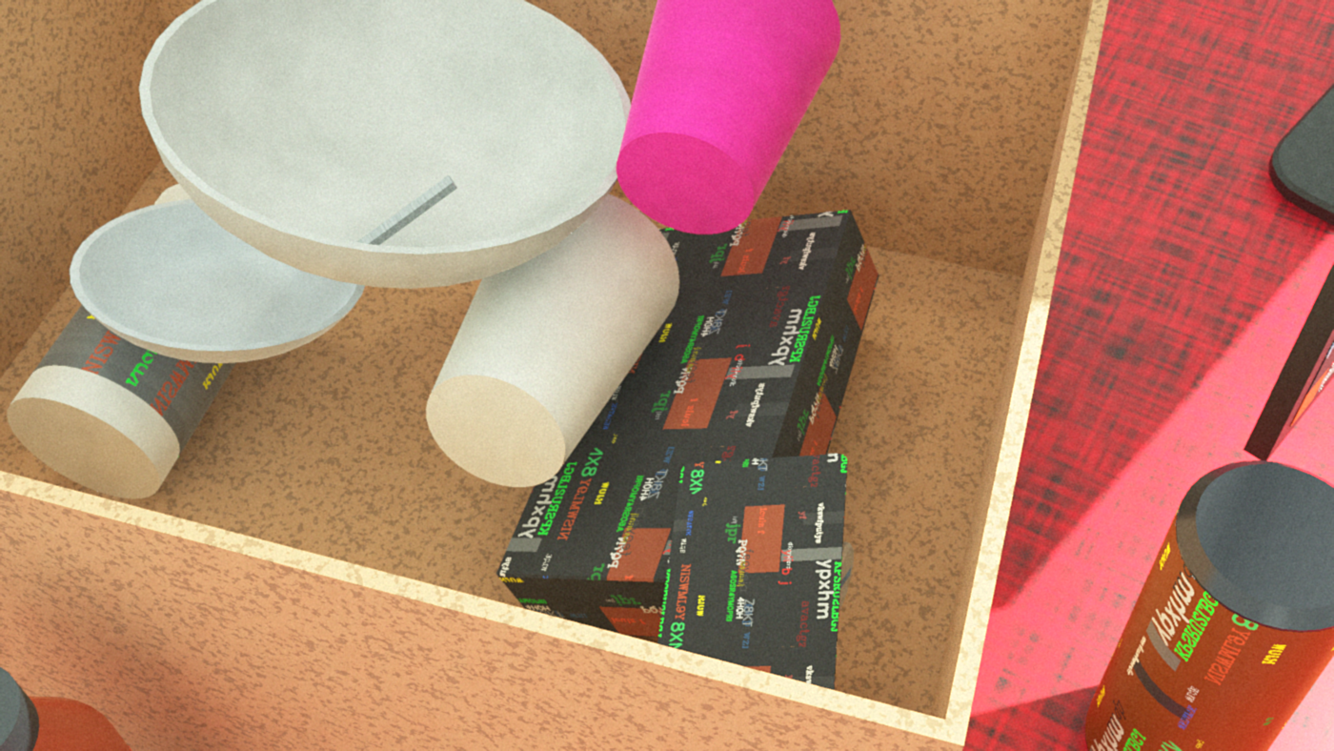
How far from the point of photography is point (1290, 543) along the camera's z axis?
39.0 cm

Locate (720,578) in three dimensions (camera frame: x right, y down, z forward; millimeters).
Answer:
(16, 61, 446)

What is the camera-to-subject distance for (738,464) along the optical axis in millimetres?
469

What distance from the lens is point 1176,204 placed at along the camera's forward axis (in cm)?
65.3

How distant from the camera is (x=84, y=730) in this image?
390mm

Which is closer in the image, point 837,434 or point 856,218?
point 837,434

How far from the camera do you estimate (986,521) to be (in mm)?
355

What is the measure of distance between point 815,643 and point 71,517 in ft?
0.664

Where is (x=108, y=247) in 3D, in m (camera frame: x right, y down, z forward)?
(-0.204, -0.047, 0.541)

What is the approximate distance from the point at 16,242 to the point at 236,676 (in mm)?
265

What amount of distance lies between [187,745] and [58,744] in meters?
0.108

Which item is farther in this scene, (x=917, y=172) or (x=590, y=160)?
(x=917, y=172)

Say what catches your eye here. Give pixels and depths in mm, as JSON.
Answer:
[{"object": "bowl", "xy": [200, 289], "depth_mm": 551}]

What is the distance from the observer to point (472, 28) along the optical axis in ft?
1.801

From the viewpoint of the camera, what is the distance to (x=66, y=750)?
1.244 ft

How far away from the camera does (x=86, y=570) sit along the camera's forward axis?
392 millimetres

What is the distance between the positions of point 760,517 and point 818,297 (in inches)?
4.26

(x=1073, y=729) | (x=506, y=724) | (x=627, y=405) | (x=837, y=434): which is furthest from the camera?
(x=837, y=434)
